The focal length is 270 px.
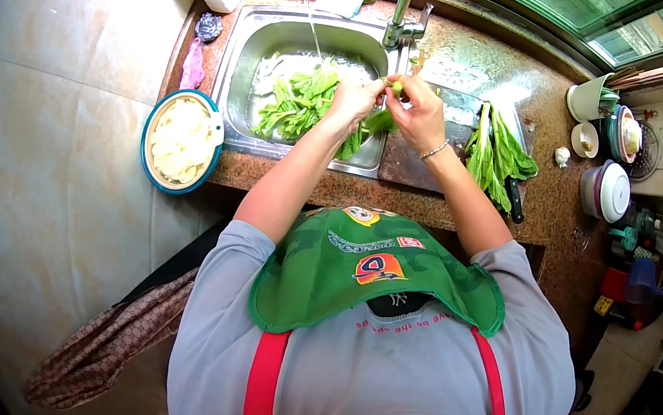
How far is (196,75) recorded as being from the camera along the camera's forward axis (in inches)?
21.16

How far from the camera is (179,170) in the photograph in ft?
1.693

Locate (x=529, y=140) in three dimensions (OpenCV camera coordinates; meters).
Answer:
(0.488, -0.161, 0.512)

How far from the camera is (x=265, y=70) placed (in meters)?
0.703

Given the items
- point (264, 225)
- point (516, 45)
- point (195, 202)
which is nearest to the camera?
point (264, 225)

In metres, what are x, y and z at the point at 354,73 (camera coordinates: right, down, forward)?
(0.062, -0.383, 0.698)

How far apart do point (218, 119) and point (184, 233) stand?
487 mm

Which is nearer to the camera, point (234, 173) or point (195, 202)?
point (234, 173)

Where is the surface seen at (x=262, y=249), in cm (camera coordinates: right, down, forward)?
(-9.1, 5.5, 33.9)

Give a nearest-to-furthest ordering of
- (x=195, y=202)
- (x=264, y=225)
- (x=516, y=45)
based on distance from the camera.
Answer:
1. (x=264, y=225)
2. (x=516, y=45)
3. (x=195, y=202)

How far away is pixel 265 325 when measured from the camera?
0.209 meters

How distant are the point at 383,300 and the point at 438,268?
0.075 metres

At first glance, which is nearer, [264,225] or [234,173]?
[264,225]

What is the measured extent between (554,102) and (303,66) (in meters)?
0.743

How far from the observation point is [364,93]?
0.356m

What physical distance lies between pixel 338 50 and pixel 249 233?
60.6 centimetres

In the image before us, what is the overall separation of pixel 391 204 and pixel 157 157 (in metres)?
0.557

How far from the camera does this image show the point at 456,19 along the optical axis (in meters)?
0.495

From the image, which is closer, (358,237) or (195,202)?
(358,237)

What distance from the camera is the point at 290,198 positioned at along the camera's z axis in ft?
1.181

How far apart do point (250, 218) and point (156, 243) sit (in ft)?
1.629

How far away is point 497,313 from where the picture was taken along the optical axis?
21.5cm

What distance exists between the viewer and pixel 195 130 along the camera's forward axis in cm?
50.4
